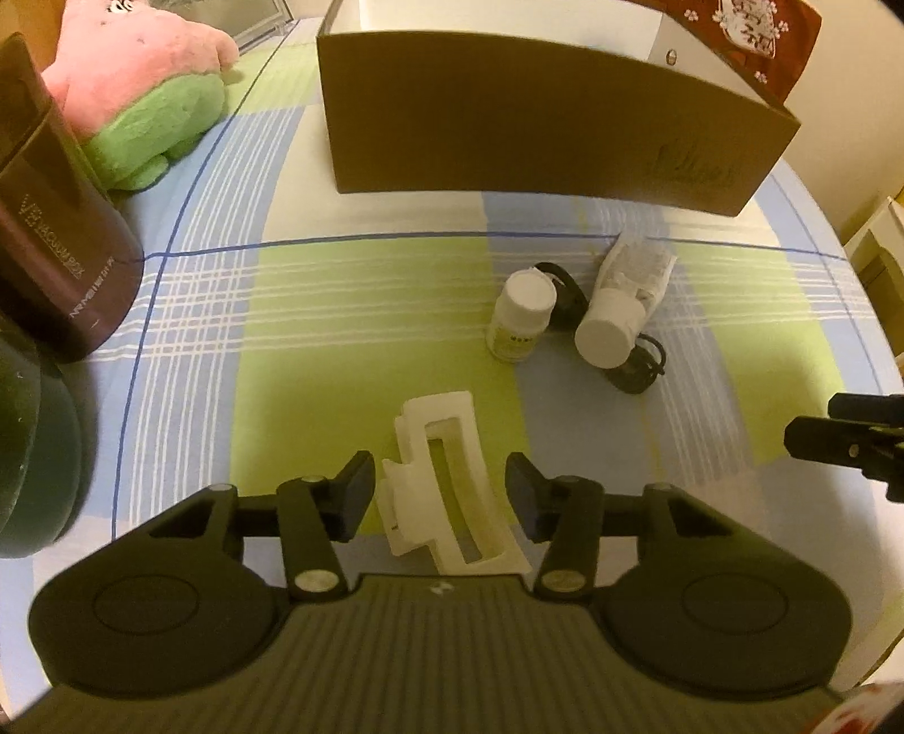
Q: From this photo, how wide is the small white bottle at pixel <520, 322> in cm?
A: 2.7
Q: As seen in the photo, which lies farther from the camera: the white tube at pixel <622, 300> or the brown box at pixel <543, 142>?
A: brown box
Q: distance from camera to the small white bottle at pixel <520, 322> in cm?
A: 19.0
